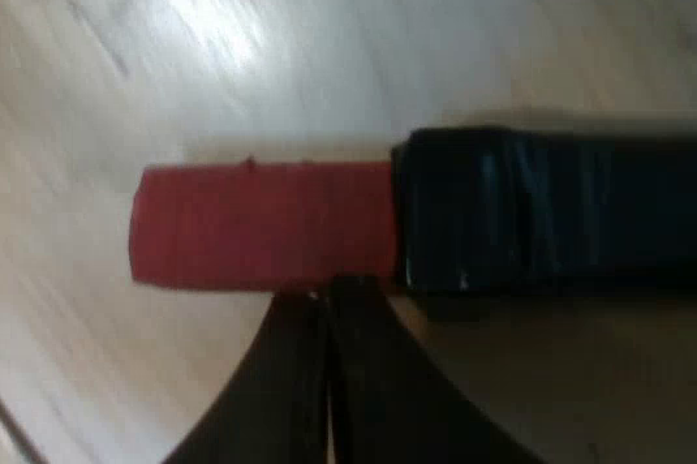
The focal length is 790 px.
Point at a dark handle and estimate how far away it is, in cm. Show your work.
Position in the image: (508, 210)
Endpoints: (556, 134), (556, 291)
Size in pixels = 291 - 134 = 157 px
True size: about 2.1 cm
Depth = focal length * true size / size in pixels = 790 * 2.1 / 157 = 10.6 cm
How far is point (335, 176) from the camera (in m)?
0.116
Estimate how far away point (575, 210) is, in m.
0.108
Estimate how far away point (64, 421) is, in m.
0.165
